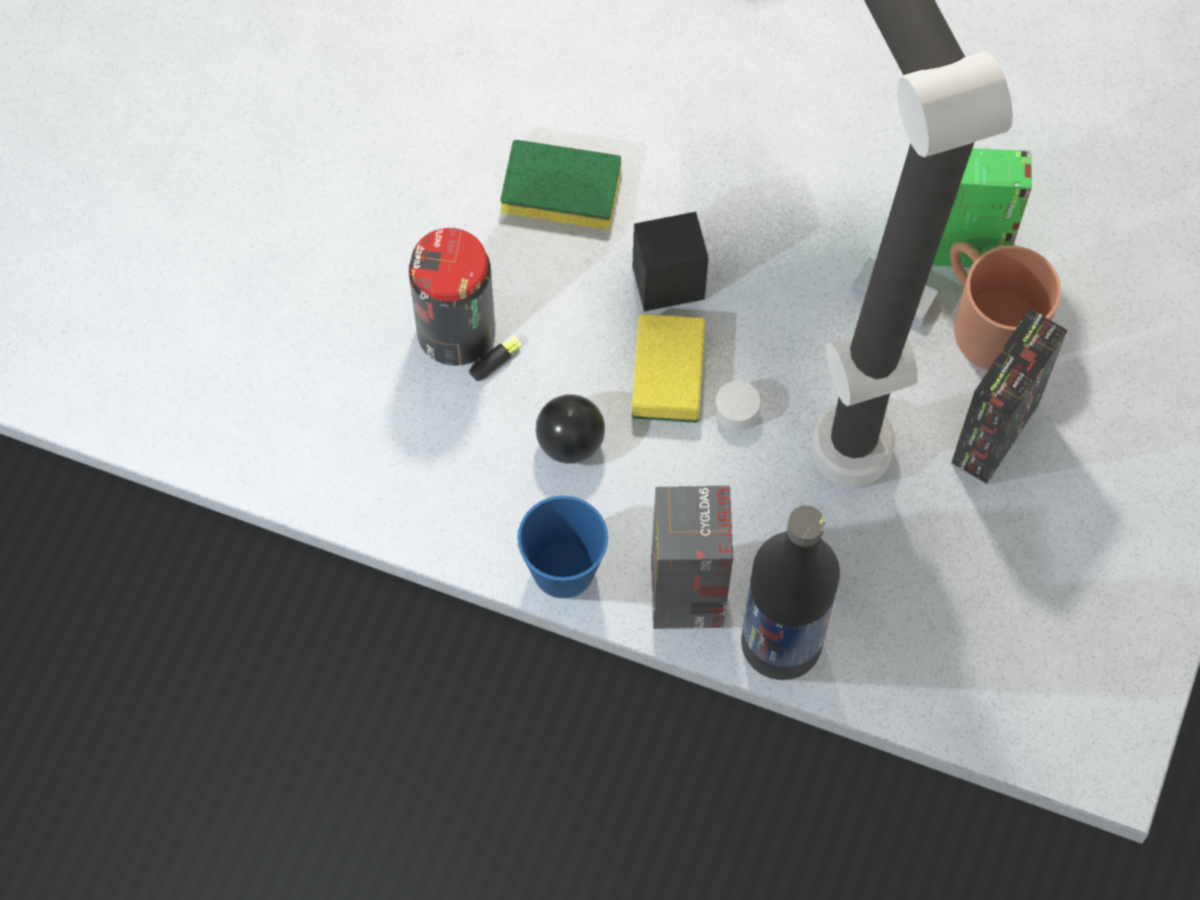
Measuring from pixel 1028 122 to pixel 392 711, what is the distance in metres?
1.008

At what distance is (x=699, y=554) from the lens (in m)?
2.273

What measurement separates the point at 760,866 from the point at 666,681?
0.244 metres

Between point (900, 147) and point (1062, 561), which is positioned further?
point (900, 147)

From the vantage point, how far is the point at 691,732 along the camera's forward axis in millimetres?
3037

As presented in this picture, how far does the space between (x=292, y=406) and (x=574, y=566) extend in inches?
12.58

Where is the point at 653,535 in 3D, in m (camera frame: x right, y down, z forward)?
(0.049, 0.078, 2.374)

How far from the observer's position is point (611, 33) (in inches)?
106.02

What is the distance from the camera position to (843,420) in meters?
2.408

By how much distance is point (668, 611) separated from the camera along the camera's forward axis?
7.852 feet

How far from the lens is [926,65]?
1.858 m

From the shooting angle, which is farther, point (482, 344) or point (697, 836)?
point (697, 836)

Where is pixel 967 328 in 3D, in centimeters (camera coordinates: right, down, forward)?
(35.2, -11.6, 250.6)

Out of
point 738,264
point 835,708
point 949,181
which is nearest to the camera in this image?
point 949,181

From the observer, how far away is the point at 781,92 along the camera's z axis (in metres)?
2.666

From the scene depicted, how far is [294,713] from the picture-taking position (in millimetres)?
3044

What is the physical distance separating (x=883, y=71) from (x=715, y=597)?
636mm
